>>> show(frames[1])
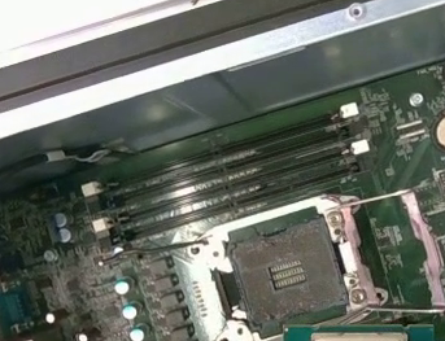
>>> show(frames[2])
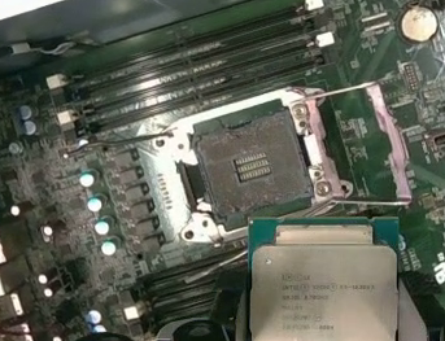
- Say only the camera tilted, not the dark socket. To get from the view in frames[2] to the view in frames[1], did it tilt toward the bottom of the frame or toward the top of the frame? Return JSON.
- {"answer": "toward the top of the frame"}
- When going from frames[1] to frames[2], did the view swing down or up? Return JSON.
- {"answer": "down"}
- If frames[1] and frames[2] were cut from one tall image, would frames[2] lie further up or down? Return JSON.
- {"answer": "down"}
